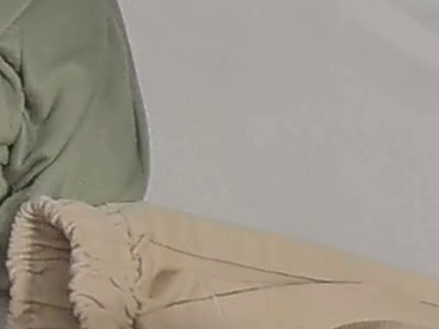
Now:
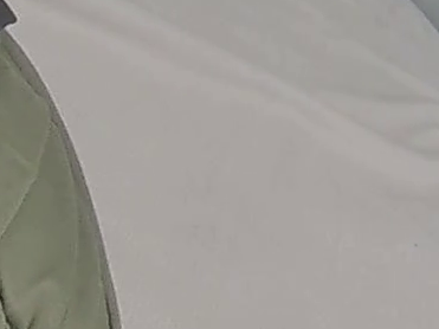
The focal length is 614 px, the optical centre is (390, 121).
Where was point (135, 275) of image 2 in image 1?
[162, 99]
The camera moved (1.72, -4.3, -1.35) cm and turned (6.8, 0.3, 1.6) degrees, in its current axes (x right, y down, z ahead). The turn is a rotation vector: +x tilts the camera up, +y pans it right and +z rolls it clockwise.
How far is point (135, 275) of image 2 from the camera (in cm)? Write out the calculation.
Same point in image 1: (162, 99)
Lens distortion: too large to triangulate
Depth ≈ 24.1 cm
